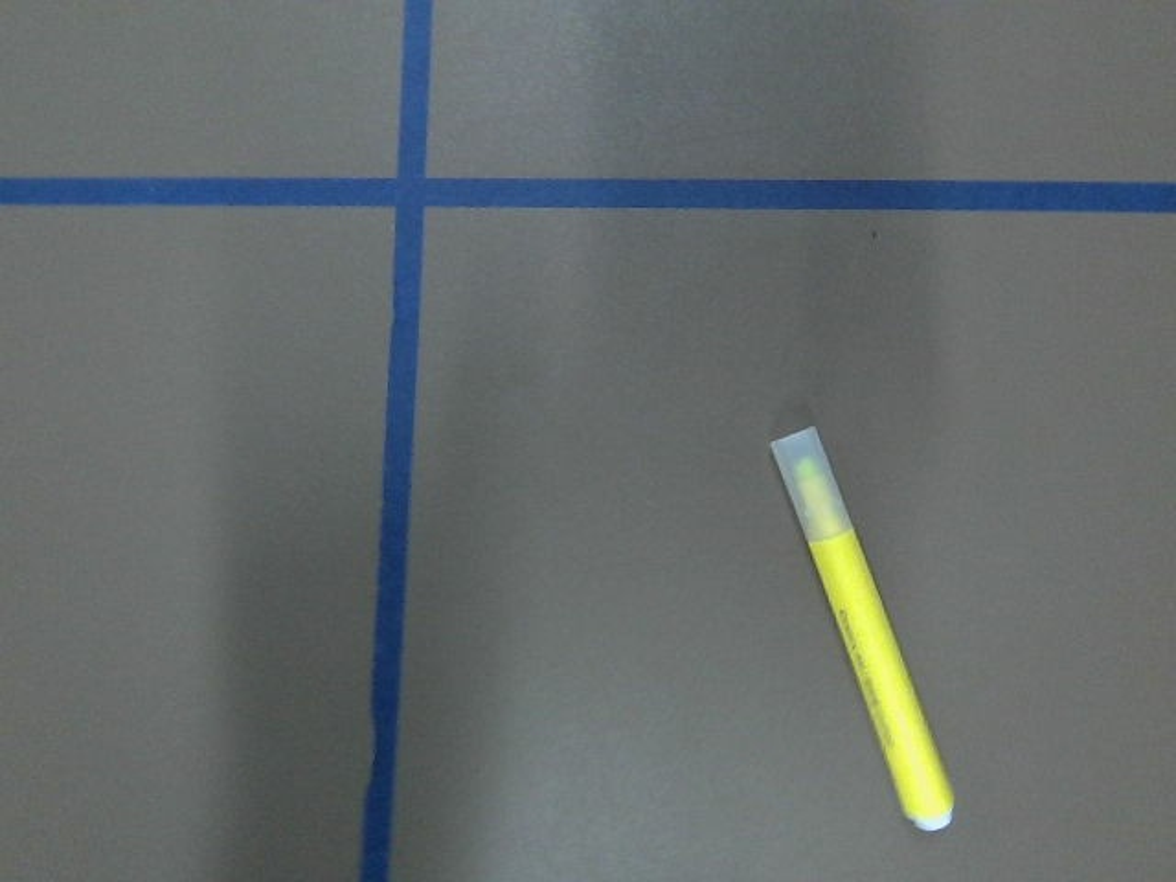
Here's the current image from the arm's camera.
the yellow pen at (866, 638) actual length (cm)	13.7
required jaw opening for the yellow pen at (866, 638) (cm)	1.6
